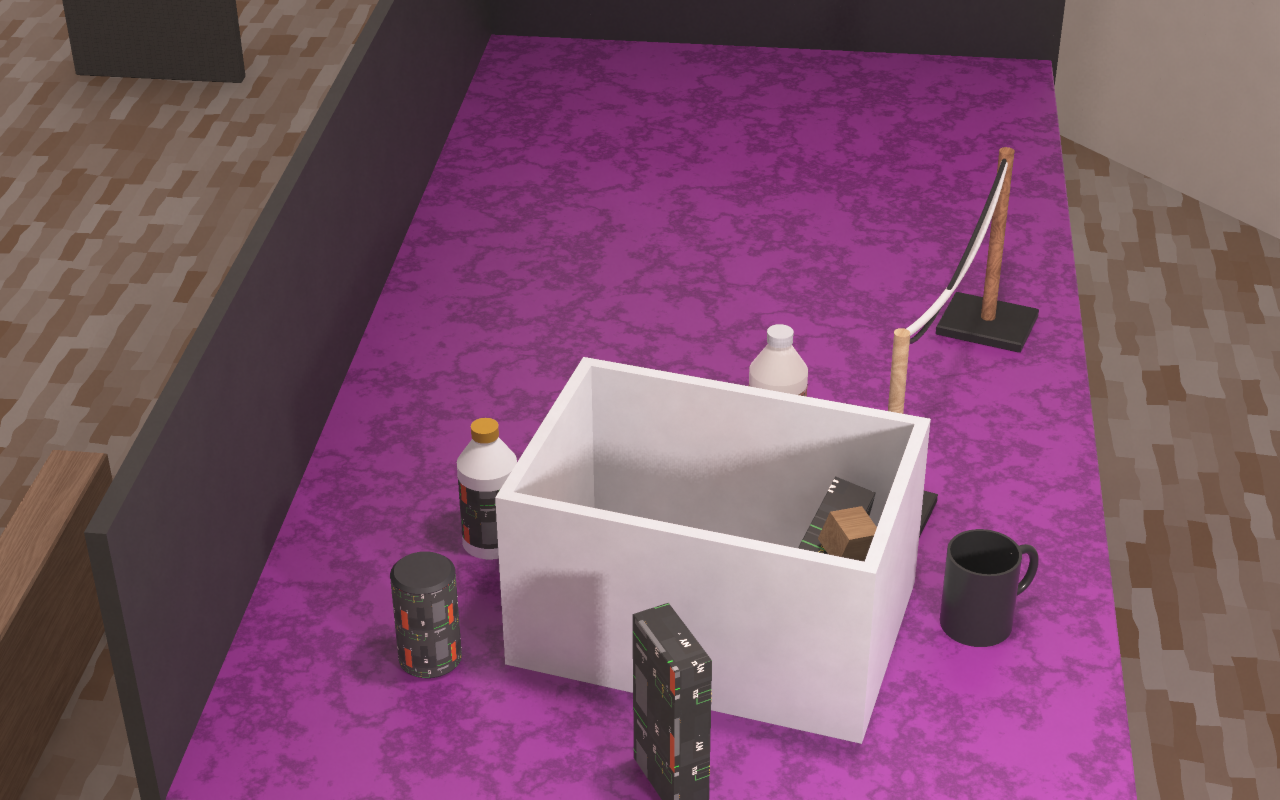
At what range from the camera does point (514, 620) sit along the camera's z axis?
203.0 centimetres

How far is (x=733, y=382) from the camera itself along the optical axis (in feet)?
8.179

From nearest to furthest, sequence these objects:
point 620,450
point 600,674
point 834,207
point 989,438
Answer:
point 600,674
point 620,450
point 989,438
point 834,207

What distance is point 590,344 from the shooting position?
8.417 ft

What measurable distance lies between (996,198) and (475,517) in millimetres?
768

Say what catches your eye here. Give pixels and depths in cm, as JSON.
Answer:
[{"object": "bottle", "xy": [482, 487], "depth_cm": 215.3}, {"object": "block", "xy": [848, 533], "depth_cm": 196.9}]

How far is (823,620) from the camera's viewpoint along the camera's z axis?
1899mm

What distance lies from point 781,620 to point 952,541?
25.9cm

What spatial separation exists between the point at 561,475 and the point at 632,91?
1213 millimetres

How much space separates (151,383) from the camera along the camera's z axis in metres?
3.962

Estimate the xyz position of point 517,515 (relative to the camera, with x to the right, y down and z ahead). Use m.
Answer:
(-0.120, 0.113, 1.948)

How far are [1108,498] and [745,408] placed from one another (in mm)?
1723

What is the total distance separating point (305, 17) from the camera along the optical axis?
212.61 inches

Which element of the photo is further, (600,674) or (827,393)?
(827,393)

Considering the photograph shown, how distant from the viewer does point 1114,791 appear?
191.8cm

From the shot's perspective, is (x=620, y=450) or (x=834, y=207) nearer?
(x=620, y=450)

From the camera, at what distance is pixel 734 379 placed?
249.8cm

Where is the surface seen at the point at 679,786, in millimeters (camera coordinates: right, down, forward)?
(37, 364, 1870)
